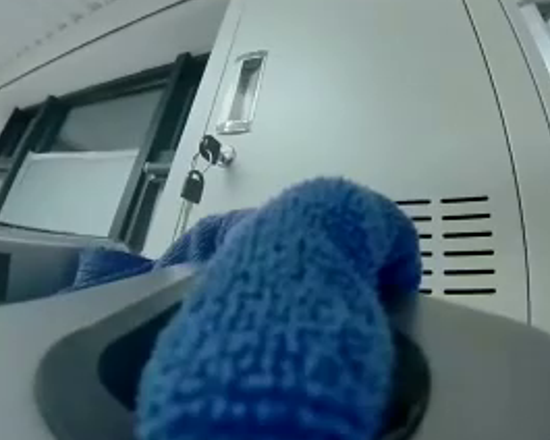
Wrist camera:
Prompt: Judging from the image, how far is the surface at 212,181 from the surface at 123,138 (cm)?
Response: 191 centimetres.

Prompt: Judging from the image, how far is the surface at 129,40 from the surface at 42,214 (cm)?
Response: 137 centimetres.

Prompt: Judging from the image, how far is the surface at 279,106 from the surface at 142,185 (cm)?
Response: 130 centimetres.

